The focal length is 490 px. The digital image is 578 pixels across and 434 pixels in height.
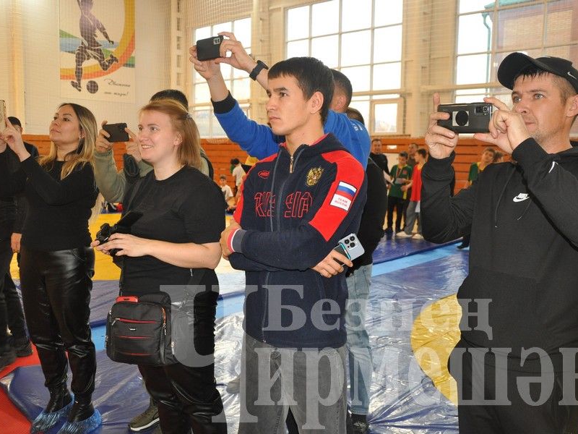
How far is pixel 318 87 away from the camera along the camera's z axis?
224 centimetres

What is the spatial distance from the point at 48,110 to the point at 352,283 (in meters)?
19.5

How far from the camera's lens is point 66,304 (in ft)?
10.7

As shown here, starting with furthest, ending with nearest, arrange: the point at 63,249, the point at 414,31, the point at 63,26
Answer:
the point at 63,26
the point at 414,31
the point at 63,249

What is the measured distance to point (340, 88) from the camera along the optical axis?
3.16m

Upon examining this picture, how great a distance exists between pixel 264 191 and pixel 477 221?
946 millimetres

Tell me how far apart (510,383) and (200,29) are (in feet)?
75.7

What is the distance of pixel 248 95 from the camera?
20997mm

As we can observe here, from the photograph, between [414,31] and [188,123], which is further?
[414,31]

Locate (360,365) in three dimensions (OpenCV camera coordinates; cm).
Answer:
(48, 100, 329)

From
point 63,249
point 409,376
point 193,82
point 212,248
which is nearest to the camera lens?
point 212,248

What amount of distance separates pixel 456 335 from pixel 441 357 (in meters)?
0.55

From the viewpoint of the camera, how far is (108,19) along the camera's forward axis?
20152 millimetres

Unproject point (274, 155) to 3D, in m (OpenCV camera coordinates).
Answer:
(-0.07, -0.30, 2.36)

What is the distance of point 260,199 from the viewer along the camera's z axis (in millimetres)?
2284

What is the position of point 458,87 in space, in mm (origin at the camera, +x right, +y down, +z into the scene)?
(5423, -4129, 15671)

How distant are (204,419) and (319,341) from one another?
0.95 m

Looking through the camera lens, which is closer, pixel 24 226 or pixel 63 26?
pixel 24 226

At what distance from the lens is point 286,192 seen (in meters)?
2.18

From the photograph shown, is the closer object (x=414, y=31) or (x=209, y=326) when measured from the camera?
(x=209, y=326)

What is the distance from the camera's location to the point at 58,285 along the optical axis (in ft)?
10.7

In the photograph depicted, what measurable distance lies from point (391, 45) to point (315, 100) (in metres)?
16.2

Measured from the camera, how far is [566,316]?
185 cm
